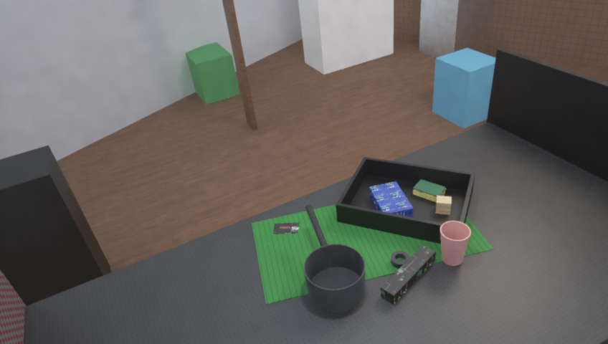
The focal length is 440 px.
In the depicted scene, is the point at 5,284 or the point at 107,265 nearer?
the point at 5,284

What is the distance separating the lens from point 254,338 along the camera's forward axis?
1175 mm

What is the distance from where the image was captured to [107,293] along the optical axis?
136.2cm

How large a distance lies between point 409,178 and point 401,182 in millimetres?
32

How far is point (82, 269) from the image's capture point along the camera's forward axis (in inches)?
79.06

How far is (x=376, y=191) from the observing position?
1.559 meters

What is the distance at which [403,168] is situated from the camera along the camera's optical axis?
64.12 inches

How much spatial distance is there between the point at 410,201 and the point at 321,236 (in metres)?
0.409

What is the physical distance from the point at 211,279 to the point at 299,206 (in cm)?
41.3

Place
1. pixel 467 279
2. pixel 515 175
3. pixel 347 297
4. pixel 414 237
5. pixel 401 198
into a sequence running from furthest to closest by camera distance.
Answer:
pixel 515 175 > pixel 401 198 > pixel 414 237 > pixel 467 279 > pixel 347 297

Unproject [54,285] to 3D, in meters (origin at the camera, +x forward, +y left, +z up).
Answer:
(1.983, 1.112, -0.507)

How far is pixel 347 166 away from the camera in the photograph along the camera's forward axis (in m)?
2.910

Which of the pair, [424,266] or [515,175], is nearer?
[424,266]

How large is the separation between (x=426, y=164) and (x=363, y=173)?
0.856ft

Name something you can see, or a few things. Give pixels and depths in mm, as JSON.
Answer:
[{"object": "box", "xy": [391, 199], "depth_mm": 1515}, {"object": "sponge", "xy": [428, 190], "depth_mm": 1550}, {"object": "cup", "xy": [452, 246], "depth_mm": 1251}]

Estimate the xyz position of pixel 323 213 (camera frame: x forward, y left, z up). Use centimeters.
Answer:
(155.9, -6.9, -14.5)

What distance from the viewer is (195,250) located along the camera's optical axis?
147.7 cm

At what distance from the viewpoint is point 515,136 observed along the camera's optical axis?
1.832m
